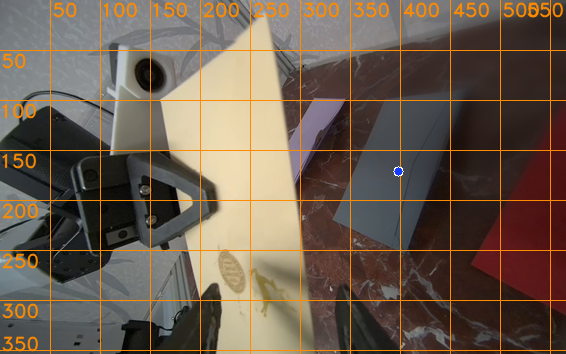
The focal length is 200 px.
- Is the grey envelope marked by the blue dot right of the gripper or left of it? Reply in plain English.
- To grasp the grey envelope marked by the blue dot, the jaws have to slide right.
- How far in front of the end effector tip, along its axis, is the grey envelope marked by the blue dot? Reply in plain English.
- The approach depth from the fingertips to the grey envelope marked by the blue dot is about 0.197 m.
